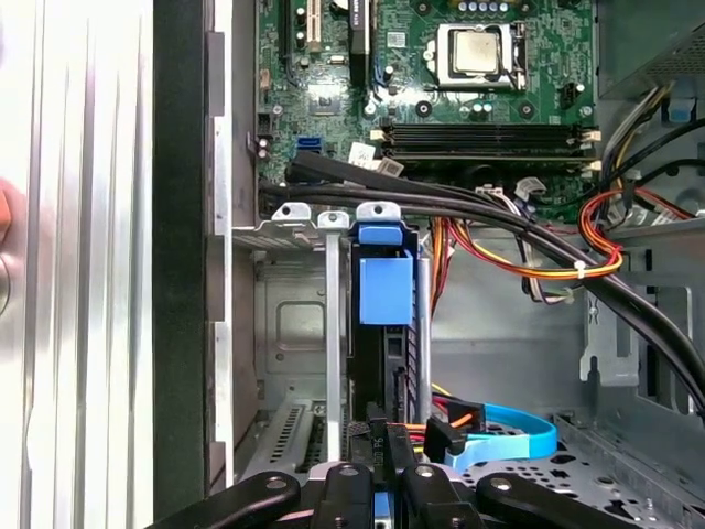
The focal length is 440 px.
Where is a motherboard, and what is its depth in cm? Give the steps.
Pixel: (470, 94)
Edges: (258, 110), (593, 110)
Apparent size = 593 - 258 = 335 px
Actual size ≈ 24.3 cm
Depth = focal length × actual size / apparent size = 440 × 24.3 / 335 = 31.9 cm
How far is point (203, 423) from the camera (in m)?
0.154
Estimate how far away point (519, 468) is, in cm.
25.0
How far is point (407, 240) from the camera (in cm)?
18.2
